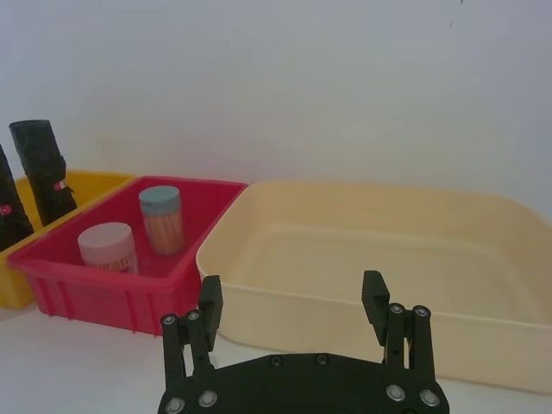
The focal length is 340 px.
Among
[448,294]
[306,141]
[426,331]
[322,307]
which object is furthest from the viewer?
[306,141]

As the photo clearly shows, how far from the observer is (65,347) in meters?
0.308

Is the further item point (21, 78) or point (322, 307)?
point (21, 78)

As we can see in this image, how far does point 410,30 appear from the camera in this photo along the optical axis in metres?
0.408

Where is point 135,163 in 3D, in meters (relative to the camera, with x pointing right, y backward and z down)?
(-0.235, -0.559, -0.072)

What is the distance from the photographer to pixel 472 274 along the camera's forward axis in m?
0.400

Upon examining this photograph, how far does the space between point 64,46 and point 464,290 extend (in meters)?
0.631

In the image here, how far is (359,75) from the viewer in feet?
1.452

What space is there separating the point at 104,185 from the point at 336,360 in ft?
1.603

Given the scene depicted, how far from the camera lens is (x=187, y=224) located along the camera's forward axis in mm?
479

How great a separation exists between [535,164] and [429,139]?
141 mm

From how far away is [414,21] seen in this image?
403mm

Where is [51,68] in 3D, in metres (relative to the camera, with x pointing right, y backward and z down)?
(-0.345, -0.511, -0.211)

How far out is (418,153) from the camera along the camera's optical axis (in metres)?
0.470

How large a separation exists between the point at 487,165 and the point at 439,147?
7.0cm

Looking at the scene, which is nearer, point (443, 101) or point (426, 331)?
point (426, 331)

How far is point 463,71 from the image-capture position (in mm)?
415

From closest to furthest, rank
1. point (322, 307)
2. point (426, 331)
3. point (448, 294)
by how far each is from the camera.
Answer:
1. point (426, 331)
2. point (322, 307)
3. point (448, 294)

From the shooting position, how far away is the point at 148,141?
0.535 meters

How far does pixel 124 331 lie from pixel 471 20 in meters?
0.507

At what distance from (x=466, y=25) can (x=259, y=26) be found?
250 millimetres

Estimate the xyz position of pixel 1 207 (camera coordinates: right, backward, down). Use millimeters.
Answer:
(-285, -346, 0)

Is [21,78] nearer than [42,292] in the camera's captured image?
No
